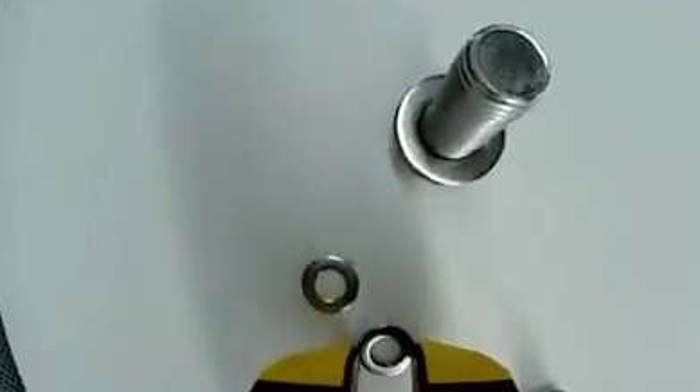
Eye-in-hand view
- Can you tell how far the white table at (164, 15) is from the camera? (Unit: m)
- 0.137 m
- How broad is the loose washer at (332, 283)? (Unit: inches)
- 0.8 in
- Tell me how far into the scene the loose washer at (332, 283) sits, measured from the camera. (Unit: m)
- 0.124 m
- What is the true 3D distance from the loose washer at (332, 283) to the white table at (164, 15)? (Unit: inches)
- 5.2 in
